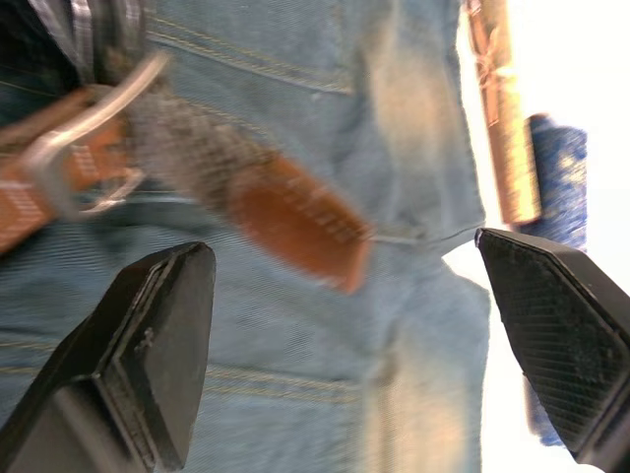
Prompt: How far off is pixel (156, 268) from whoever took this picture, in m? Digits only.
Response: 0.074

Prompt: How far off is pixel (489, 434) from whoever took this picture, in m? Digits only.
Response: 0.373

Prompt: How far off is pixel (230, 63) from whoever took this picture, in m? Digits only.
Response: 0.179

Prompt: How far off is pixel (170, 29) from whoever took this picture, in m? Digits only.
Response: 0.156

